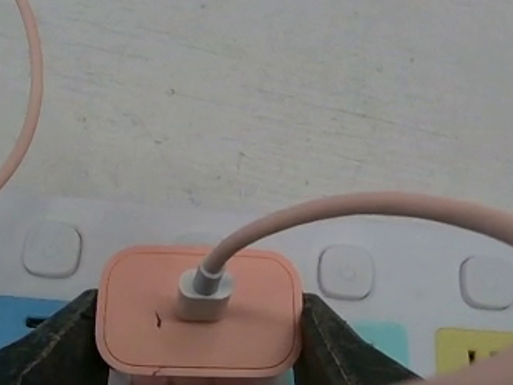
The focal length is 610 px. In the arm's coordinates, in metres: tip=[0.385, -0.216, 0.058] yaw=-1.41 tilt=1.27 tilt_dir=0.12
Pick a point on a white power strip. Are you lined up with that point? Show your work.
White power strip: at (412, 281)
Where the gripper would land, going straight down: (202, 307)
Offset right in the image: about 0.074 m
Offset up in the image: about 0.024 m
Image right, in the arm's axes = (cos(yaw), sin(yaw)) = (cos(-1.41), sin(-1.41)) = (0.160, -0.987)
Image up, in the arm's axes = (-sin(yaw), cos(yaw)) = (0.987, 0.160)
Move = offset right * image right + offset up * image up = 0.074 * (0.160, -0.987) + 0.024 * (0.987, 0.160) = (0.036, -0.069) m
Goal = tip + move = (0.385, -0.216) + (0.036, -0.069) = (0.421, -0.285) m
Distance to move = sqrt(0.036^2 + (-0.069)^2) = 0.078 m
Lined up (within 0.02 m)? 0.078 >= 0.02, so no
